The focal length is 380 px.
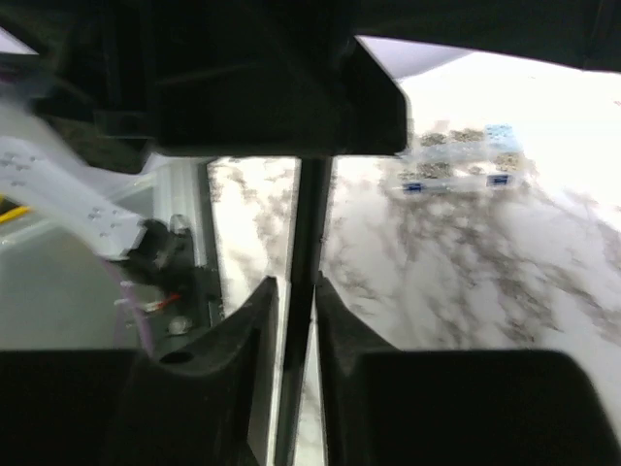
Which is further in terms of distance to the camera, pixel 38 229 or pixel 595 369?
pixel 38 229

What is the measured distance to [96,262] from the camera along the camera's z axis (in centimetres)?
73.6

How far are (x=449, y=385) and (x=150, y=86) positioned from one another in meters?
0.127

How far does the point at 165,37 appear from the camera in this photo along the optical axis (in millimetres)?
119

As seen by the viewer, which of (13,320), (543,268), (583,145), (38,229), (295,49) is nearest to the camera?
(295,49)

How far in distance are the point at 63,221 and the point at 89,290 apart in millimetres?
301

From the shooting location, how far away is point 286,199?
2.219 ft

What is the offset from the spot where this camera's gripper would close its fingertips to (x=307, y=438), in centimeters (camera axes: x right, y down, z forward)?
(-0.2, 23.5, 32.5)

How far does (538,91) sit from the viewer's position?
2.058 ft

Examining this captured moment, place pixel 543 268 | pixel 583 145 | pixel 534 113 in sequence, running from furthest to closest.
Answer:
pixel 534 113 → pixel 583 145 → pixel 543 268

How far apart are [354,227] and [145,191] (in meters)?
0.471

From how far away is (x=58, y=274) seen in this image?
0.753 m

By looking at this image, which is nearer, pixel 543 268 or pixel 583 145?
pixel 543 268

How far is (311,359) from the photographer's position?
52.3 centimetres

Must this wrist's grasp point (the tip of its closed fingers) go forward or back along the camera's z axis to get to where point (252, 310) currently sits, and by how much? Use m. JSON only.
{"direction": "back", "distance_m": 0.042}

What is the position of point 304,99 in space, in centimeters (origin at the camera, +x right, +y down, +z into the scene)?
(-0.2, -3.1, 8.8)

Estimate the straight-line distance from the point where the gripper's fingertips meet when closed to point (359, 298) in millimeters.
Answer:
408

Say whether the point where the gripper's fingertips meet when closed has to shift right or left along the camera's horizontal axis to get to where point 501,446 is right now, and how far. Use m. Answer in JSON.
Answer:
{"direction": "right", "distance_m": 0.021}

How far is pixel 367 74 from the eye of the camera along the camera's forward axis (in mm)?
97

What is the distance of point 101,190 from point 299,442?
0.672m

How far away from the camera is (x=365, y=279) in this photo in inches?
21.93

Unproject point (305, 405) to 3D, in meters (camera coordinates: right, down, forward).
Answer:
(-0.010, 0.222, 0.495)

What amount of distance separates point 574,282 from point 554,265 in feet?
0.100

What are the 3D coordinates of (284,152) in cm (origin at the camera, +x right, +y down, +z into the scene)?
(-0.7, -2.1, 9.6)

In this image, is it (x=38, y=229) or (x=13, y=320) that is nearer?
(x=13, y=320)

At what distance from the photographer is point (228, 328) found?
0.309 feet

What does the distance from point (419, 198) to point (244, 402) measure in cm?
56.3
